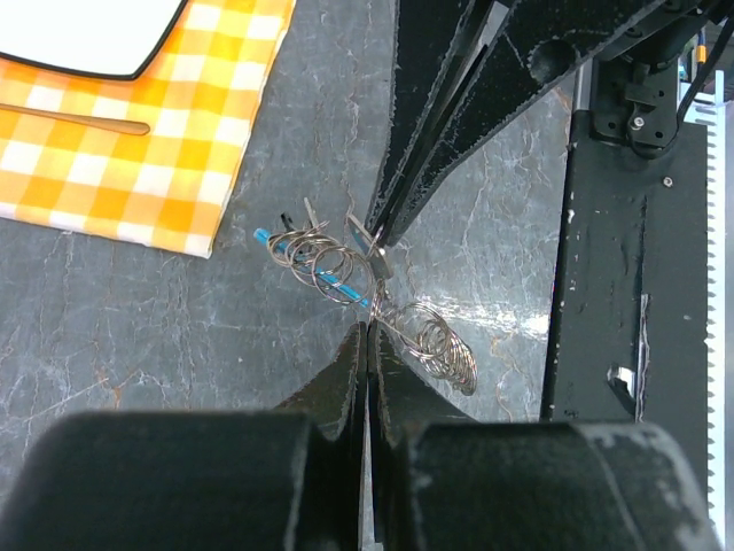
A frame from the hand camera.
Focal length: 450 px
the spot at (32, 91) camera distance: 0.354 m
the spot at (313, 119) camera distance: 0.365 m
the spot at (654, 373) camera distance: 0.327 m
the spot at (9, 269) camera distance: 0.325 m
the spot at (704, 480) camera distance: 0.311 m
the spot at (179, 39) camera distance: 0.370 m
